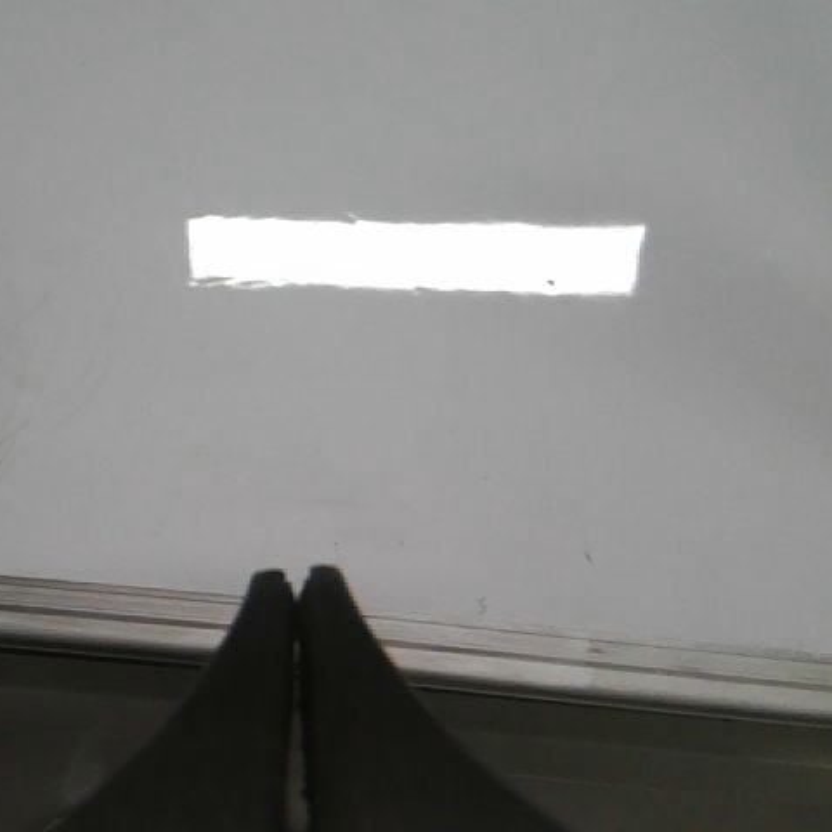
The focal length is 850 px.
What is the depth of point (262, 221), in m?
0.318
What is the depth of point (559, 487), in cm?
28.2
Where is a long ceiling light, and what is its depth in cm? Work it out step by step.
Position in the image: (415, 255)
Edges: (187, 250), (637, 262)
Apparent size = sqrt((637 - 187)**2 + (262 - 250)**2) = 450 px
Real size ~ 16.3 cm
Depth = focal length * real size / apparent size = 850 * 16.3 / 450 = 30.8 cm
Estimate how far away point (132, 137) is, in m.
0.331
